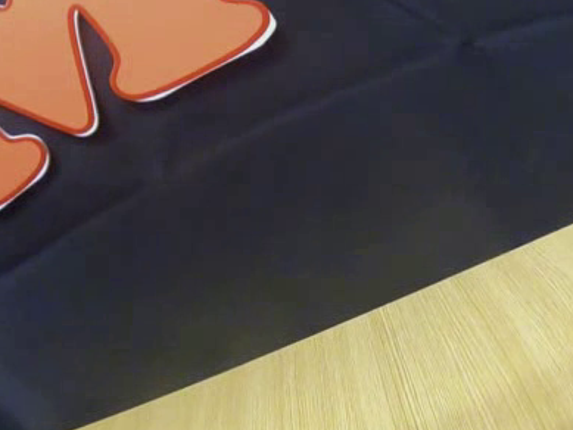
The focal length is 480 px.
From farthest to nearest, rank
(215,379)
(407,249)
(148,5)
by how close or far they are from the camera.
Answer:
(215,379), (407,249), (148,5)

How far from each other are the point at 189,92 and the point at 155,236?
17.6 cm

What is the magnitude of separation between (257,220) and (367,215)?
0.375 ft

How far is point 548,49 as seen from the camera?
39.3 centimetres

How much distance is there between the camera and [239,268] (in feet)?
1.68

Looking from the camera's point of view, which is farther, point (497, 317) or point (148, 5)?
point (497, 317)

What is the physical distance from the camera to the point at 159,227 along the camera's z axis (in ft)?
1.55

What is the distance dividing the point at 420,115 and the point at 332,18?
0.436ft

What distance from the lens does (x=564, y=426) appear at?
11.66 inches

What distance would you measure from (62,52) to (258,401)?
18.96 inches

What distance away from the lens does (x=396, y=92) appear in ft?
1.36

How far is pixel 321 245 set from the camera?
504 millimetres

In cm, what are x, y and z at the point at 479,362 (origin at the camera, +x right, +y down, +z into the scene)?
(19.3, 15.6, 41.2)

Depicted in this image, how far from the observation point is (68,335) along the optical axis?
54.2cm

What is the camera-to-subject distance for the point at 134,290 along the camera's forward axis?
0.51m

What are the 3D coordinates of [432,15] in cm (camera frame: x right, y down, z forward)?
(12.7, -21.2, 37.6)

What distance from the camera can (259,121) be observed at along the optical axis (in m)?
0.42

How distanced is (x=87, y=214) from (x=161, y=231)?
0.265ft

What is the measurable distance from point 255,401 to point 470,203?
0.36 meters

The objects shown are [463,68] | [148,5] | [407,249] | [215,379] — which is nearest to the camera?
[148,5]

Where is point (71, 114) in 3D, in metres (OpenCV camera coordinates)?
(-0.194, -0.116, 0.397)

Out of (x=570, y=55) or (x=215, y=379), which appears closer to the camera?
(x=570, y=55)

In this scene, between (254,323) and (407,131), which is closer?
(407,131)
